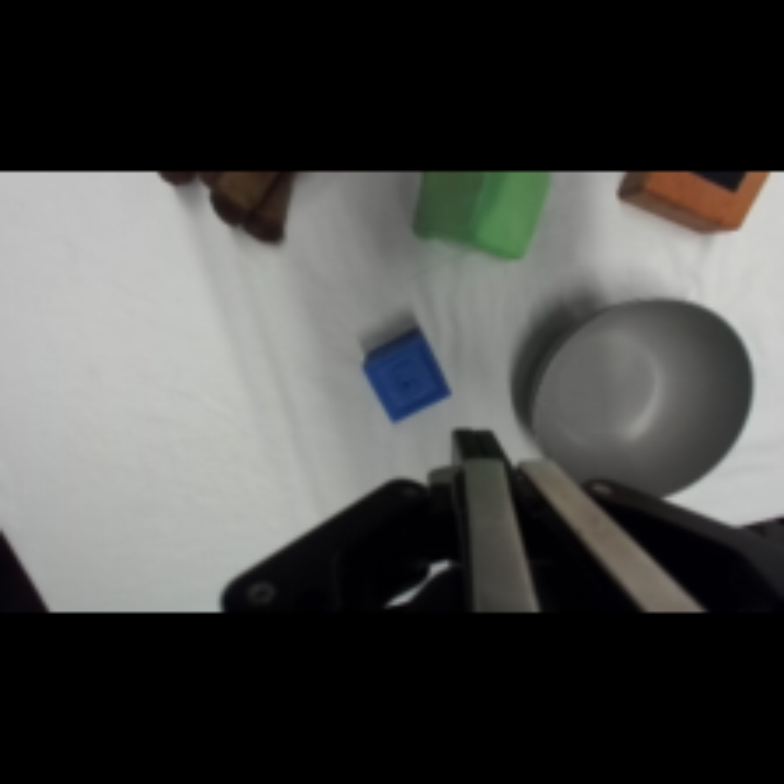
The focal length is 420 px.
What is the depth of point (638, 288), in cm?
38.0
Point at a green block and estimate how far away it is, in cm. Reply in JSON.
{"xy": [495, 215], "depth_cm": 32.2}
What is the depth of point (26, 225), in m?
0.357
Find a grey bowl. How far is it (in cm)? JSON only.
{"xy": [652, 397], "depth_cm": 40.2}
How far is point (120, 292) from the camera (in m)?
0.373
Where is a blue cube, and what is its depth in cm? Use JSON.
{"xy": [404, 372], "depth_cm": 34.8}
